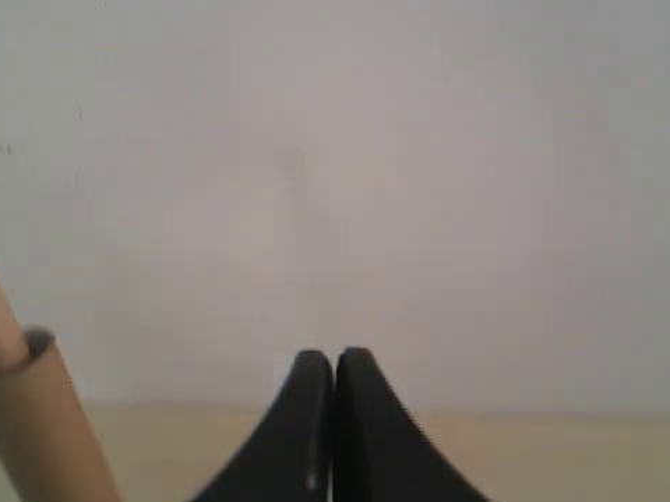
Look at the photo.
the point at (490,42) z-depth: 48.7 centimetres
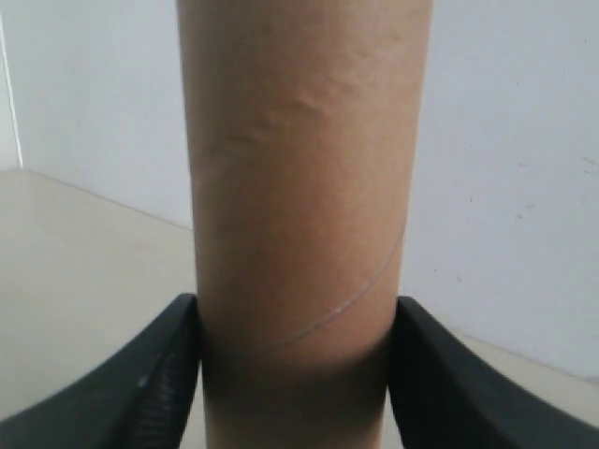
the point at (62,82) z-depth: 62.1 centimetres
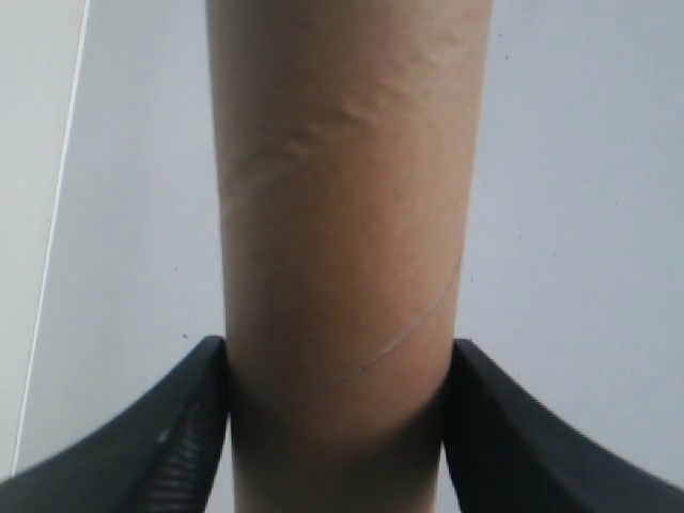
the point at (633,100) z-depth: 39.6 centimetres
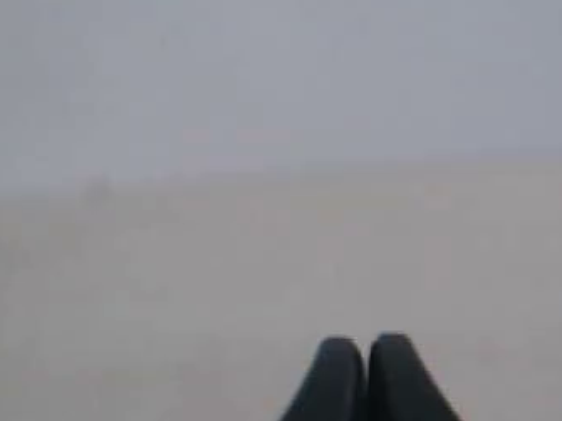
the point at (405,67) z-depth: 66.6 centimetres
